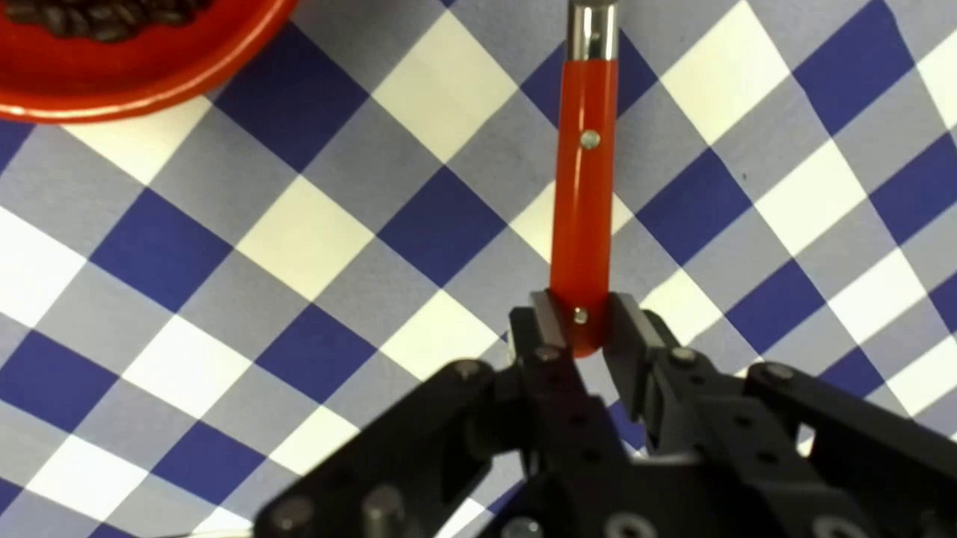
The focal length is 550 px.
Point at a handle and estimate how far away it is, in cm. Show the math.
Location: (585, 193)
Opposite edges: (556, 177), (613, 179)
Size in pixels = sqrt((613 - 556)^2 + (179 - 177)^2) = 57 px
True size ≈ 1.6 cm
Depth = focal length * true size / size in pixels = 550 * 1.6 / 57 = 15.4 cm
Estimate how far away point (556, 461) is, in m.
0.089
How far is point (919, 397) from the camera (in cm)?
32.5
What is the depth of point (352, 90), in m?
0.209
